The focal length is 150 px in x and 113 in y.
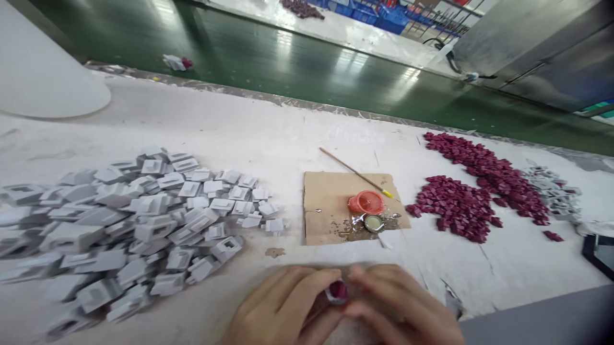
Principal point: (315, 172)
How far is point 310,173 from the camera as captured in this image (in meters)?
0.217

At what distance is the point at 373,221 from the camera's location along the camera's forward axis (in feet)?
0.659

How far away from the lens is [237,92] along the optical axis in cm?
25.9

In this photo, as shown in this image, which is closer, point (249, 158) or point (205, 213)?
point (205, 213)

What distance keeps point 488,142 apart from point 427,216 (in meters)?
0.388

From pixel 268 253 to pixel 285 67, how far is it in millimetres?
4047

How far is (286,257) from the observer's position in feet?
0.538

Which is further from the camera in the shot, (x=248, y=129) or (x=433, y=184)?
(x=433, y=184)

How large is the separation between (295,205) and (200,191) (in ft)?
0.355

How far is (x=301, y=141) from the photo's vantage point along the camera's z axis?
0.245 meters

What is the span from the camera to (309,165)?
0.228 meters

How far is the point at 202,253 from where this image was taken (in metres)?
0.145

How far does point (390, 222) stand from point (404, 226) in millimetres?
23

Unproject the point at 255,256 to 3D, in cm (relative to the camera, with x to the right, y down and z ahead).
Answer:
(-6.3, 11.7, 15.6)

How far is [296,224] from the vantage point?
182mm

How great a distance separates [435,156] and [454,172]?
2.28 inches

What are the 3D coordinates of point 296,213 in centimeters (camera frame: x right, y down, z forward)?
(-2.4, 6.9, 18.9)

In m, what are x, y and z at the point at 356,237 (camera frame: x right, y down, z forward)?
(0.052, 0.108, 0.188)

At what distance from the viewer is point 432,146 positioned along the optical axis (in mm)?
318

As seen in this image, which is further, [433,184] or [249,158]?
[433,184]

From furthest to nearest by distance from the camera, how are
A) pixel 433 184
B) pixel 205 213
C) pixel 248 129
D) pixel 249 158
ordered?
pixel 433 184 > pixel 248 129 > pixel 249 158 > pixel 205 213

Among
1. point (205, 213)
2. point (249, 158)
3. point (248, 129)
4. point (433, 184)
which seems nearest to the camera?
point (205, 213)

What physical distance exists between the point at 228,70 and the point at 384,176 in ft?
1.329
